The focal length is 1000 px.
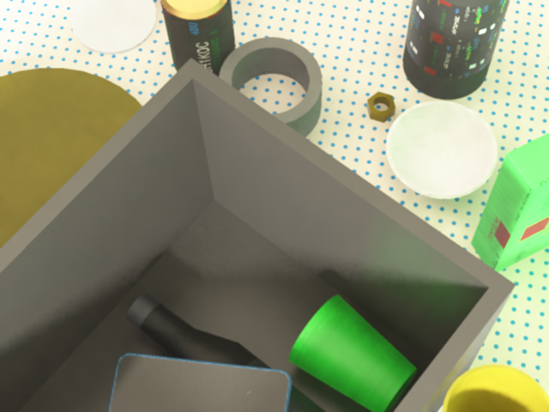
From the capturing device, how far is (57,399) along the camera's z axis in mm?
883

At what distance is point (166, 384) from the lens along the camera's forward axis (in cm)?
82.2

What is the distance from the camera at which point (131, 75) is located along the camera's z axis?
1029 millimetres

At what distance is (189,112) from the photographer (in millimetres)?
799

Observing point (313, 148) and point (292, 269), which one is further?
point (292, 269)

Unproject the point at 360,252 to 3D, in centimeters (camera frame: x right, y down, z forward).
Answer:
(7.0, 3.8, 80.5)

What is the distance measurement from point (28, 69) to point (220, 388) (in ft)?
1.335

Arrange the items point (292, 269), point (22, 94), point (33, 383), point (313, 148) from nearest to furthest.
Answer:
point (313, 148), point (33, 383), point (292, 269), point (22, 94)

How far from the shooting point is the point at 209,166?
0.899m

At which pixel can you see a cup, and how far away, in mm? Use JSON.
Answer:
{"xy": [352, 357], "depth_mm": 825}

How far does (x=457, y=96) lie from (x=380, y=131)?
3.43 inches

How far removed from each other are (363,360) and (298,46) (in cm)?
32.9

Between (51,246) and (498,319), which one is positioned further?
(498,319)

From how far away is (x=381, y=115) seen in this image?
986 millimetres

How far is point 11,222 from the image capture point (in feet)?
3.138

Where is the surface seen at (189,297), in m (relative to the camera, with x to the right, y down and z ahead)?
(-0.079, 0.084, 0.921)

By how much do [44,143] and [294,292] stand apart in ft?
0.966

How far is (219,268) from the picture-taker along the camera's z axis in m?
0.933
